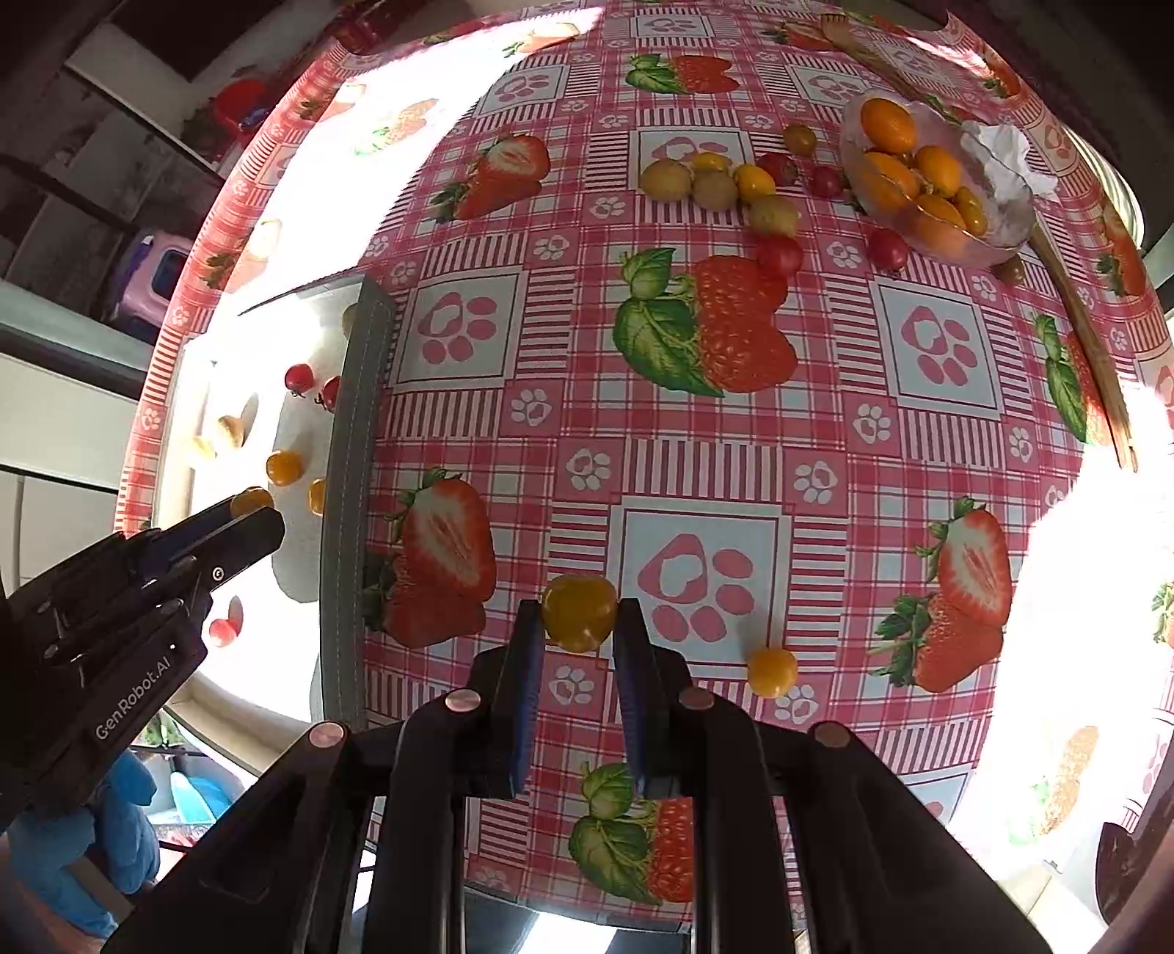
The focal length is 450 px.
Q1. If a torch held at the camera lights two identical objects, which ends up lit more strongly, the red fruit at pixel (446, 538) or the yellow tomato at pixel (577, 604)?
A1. The yellow tomato.

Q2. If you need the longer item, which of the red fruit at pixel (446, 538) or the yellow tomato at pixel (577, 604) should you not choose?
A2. The yellow tomato.

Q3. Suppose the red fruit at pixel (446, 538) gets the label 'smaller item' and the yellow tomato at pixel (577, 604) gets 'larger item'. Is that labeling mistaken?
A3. Yes.

